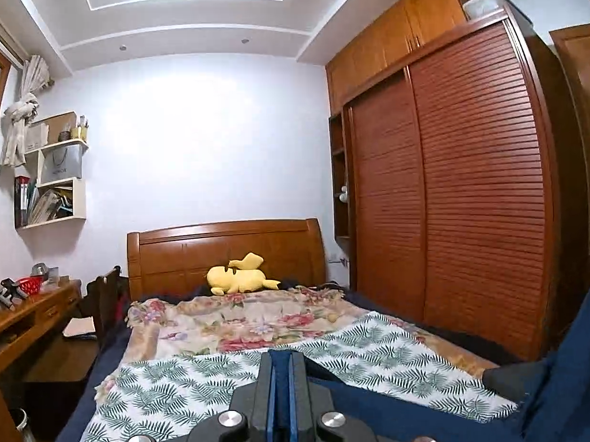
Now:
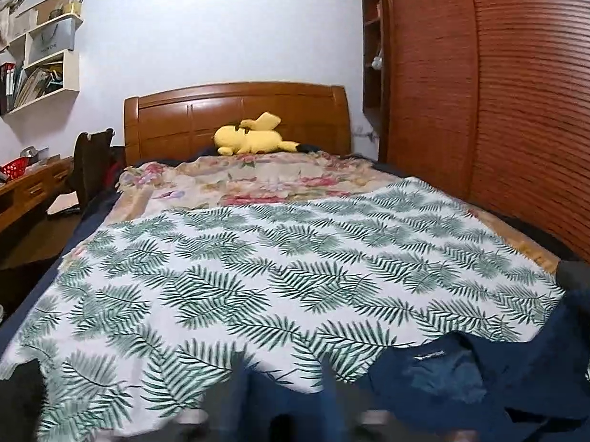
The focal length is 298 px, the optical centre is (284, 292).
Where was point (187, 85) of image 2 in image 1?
[182, 224]
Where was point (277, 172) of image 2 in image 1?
[262, 312]
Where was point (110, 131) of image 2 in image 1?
[117, 269]
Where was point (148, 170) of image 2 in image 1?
[152, 307]
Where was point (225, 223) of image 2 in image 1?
[225, 370]
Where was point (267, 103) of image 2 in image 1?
[250, 241]
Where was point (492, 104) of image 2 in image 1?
[438, 233]
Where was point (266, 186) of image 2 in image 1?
[253, 327]
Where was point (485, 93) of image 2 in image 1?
[432, 223]
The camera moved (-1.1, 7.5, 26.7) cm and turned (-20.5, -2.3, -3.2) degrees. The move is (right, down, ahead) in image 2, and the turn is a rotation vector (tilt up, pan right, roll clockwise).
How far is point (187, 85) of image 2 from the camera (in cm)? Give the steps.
In image 1: (182, 224)
Lens distortion: too large to triangulate
Depth by eye ≈ 137.0 cm
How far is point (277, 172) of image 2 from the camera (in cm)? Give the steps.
In image 1: (262, 312)
Lens distortion: too large to triangulate
Depth by eye ≈ 129.0 cm
